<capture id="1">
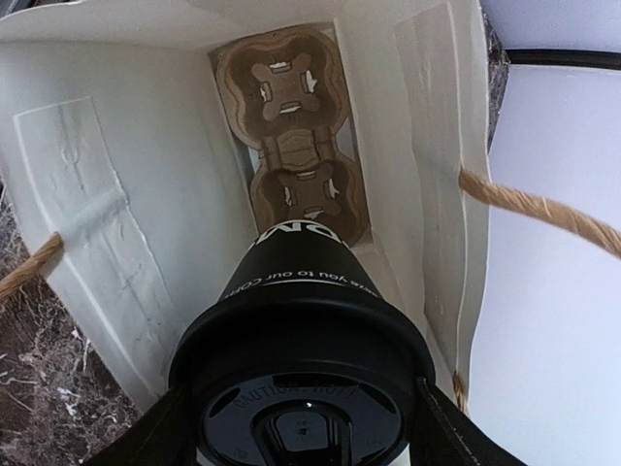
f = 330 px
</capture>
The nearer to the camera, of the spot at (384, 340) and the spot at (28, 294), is the spot at (384, 340).
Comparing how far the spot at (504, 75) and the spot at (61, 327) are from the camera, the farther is the spot at (504, 75).
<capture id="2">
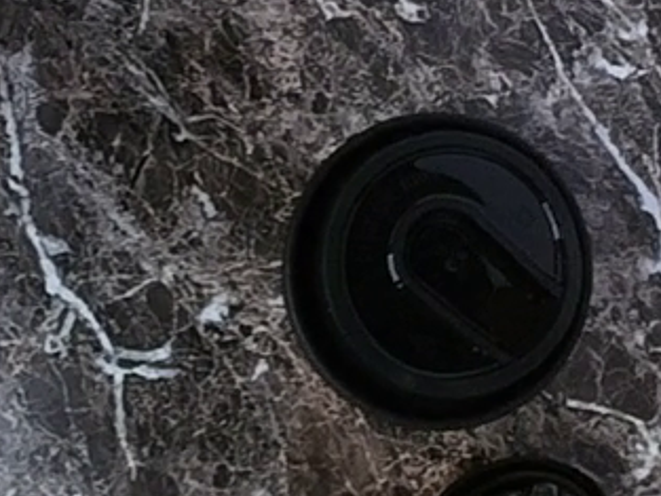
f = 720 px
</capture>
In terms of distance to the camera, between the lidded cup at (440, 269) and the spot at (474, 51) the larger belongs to the spot at (474, 51).
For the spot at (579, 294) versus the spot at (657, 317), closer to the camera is the spot at (579, 294).
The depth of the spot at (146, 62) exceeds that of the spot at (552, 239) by 4.8 inches.
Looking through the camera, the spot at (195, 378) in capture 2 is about 11.6 inches away.
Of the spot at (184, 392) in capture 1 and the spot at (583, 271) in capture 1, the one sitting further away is the spot at (583, 271) in capture 1.
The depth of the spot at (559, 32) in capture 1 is 19.6 inches.
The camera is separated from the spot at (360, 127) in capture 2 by 12.5 inches.
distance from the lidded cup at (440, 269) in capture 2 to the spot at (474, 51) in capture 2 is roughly 6.9 inches
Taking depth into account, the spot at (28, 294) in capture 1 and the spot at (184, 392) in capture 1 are 10.3 inches apart.
